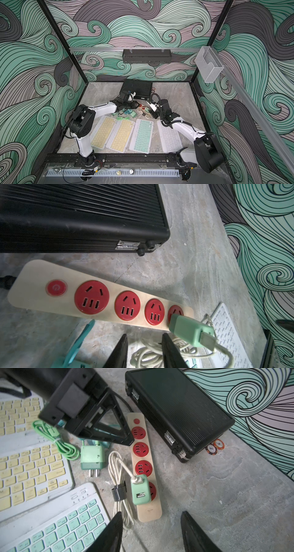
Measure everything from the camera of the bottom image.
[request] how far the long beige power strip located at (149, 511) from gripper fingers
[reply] 10.3 cm.
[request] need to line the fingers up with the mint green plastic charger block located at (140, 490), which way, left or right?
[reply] Left.
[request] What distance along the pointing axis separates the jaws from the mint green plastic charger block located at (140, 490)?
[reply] 5.5 cm.
